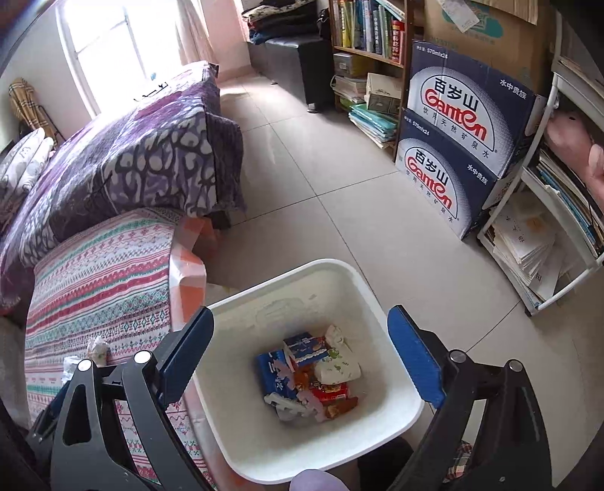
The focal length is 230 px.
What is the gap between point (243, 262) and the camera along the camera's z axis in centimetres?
60.9

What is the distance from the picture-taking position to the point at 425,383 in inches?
2.61

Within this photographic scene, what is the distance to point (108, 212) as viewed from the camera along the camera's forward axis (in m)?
0.413

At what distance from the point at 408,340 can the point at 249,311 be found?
238mm

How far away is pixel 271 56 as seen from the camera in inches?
43.21

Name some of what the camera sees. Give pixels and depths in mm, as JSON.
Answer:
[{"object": "bin", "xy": [393, 419], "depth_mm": 196}]

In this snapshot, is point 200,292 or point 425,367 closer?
point 425,367

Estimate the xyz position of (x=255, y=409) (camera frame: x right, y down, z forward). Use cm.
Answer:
(-7.7, 26.7, 30.7)

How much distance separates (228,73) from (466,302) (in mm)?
2535

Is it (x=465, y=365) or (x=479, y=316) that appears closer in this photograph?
(x=465, y=365)

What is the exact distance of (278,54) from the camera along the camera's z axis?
3.227ft

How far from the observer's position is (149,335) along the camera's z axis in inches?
9.56

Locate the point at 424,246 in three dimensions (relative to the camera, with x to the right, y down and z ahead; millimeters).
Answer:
(336, -1, 578)

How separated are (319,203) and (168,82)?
0.941m

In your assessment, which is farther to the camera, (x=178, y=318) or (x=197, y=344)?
(x=178, y=318)

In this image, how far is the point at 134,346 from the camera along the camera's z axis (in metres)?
0.235

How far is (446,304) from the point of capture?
482mm

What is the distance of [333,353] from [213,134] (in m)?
0.523
